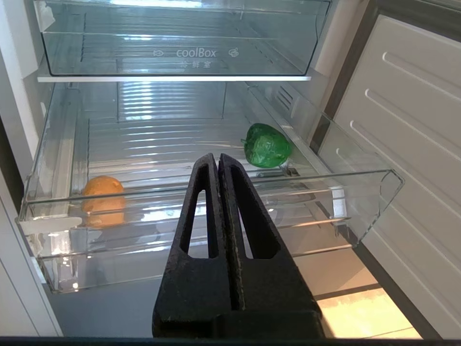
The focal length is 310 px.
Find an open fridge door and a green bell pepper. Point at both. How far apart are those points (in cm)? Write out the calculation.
Open fridge door: at (435, 144), depth ≈ 36.8 cm
Green bell pepper: at (266, 144), depth ≈ 55.4 cm
Gap across the image ≈ 15.8 cm
Depth gap = 55.4 - 36.8 = 18.6 cm
Total distance = √(gap across the image² + depth gap²) = √(15.8² + 18.6²) = 24.4 cm
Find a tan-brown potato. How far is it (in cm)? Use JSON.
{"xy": [102, 200], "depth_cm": 31.8}
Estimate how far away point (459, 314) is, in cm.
36.6
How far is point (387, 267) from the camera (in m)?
0.454
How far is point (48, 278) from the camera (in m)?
0.356
